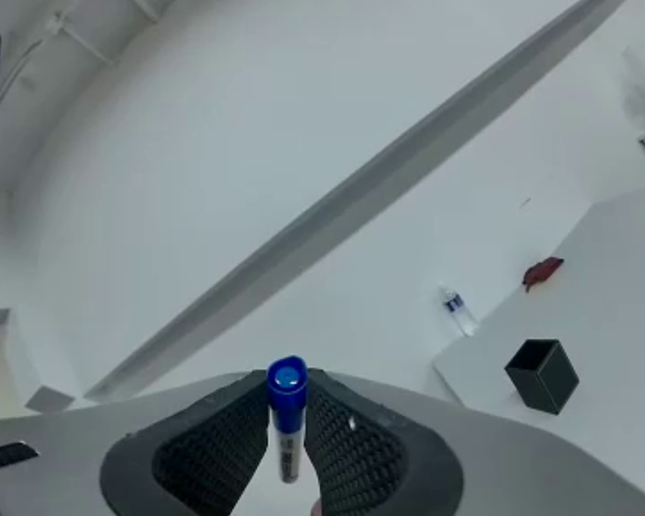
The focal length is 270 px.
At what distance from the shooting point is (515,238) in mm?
949

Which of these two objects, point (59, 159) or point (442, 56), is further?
point (59, 159)

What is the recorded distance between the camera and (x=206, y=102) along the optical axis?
942 mm

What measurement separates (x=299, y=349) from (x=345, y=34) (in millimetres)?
1256

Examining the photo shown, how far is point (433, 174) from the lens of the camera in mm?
979

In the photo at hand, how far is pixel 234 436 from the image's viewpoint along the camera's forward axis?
0.274ft

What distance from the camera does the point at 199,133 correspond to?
93.7 cm

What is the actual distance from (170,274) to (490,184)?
127.0cm

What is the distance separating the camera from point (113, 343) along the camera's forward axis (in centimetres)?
94.4

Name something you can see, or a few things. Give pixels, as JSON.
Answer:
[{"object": "marker", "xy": [286, 418]}, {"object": "small pen holder", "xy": [542, 374]}]

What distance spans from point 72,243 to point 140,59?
3.435 feet

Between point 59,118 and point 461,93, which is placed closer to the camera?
point 461,93

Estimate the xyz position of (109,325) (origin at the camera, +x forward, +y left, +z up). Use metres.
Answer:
(0.950, 0.916, -0.317)

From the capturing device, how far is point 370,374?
0.992m

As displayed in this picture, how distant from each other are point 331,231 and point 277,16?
0.990 metres

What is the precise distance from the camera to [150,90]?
3.239 ft

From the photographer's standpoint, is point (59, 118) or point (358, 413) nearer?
point (358, 413)

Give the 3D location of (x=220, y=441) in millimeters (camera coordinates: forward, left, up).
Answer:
(75, 31, -61)
